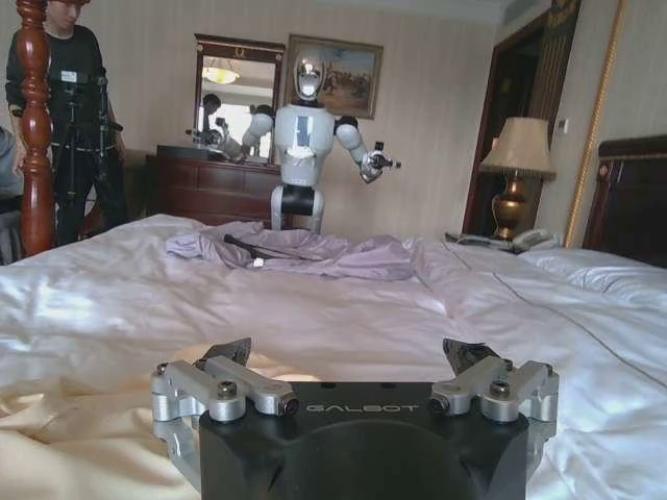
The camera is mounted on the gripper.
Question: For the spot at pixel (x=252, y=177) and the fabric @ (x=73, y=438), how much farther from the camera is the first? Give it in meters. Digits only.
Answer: 2.88

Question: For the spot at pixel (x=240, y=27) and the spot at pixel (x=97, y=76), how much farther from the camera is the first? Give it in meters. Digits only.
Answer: 1.40

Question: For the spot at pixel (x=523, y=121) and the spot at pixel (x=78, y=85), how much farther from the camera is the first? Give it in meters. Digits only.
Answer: 0.37

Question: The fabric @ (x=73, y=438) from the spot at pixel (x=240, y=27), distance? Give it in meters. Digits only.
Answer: 3.77

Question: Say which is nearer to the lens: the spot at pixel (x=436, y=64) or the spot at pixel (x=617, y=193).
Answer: spot at pixel (x=617, y=193)

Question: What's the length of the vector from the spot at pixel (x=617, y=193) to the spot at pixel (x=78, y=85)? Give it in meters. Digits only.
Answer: 2.61

